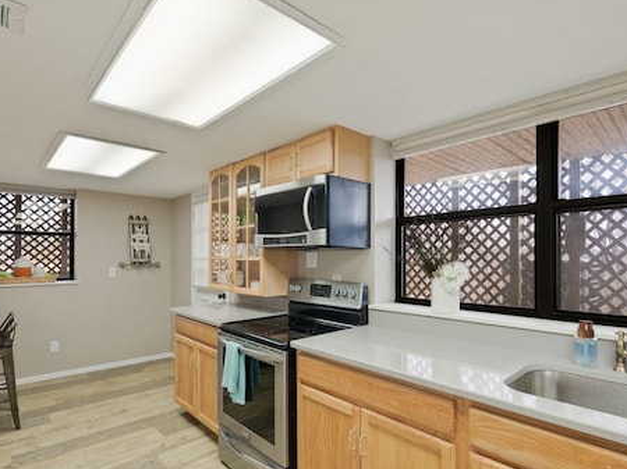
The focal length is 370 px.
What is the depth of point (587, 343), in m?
1.508
